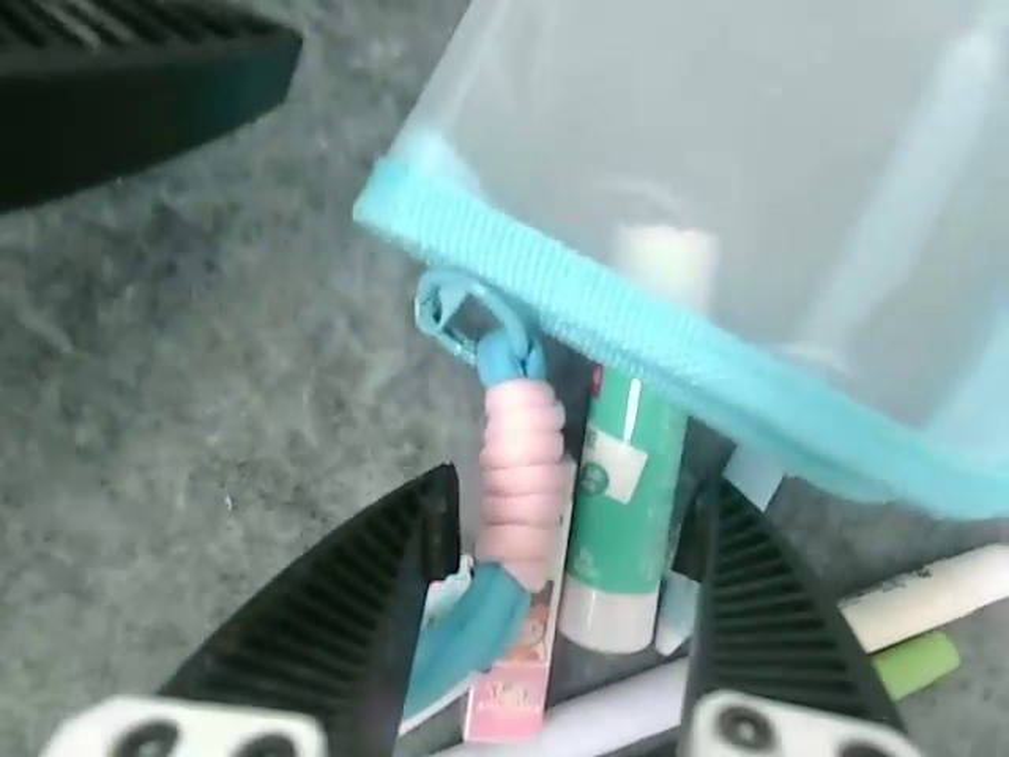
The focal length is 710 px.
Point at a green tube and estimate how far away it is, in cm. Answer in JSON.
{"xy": [618, 505], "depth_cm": 13.8}
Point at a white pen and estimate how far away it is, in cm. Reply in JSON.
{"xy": [946, 589], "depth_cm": 15.7}
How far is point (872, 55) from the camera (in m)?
0.144
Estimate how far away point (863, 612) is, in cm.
15.7
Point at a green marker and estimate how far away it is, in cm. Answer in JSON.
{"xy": [918, 664], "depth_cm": 15.8}
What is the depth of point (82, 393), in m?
0.142
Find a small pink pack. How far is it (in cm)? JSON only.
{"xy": [505, 694], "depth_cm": 14.3}
